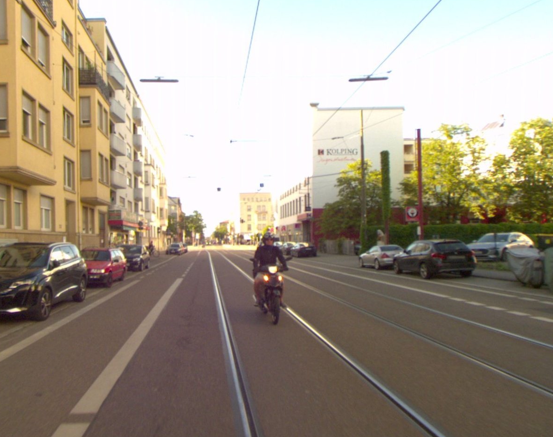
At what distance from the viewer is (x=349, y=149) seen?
5343cm

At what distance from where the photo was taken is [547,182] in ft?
161

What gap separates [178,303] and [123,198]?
1099 inches

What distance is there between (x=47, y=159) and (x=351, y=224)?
111 feet

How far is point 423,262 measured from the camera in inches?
712

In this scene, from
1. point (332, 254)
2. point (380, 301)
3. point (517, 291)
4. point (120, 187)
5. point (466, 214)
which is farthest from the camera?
point (466, 214)

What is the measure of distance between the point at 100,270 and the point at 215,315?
21.7ft

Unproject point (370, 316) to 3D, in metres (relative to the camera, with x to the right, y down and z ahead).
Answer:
(1.91, 2.14, 9.53)

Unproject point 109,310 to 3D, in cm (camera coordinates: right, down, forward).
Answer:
(-430, 234, 1014)

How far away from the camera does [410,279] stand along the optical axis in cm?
1868

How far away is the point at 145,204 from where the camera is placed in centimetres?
4829

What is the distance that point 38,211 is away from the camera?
1706 cm

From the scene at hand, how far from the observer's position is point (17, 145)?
13277 millimetres

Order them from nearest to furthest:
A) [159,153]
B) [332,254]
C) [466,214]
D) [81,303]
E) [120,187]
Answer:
1. [81,303]
2. [120,187]
3. [332,254]
4. [466,214]
5. [159,153]

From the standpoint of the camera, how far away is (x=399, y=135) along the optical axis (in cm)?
5456

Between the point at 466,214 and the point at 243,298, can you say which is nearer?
the point at 243,298

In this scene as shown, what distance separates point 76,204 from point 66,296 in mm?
14348

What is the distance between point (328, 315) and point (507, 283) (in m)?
9.85

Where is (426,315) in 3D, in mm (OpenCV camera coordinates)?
(3163, 2160, 9919)

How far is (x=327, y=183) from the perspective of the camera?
173ft

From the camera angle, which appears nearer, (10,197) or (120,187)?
(10,197)

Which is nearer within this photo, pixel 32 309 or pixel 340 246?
pixel 32 309

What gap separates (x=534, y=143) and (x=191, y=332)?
53.9m
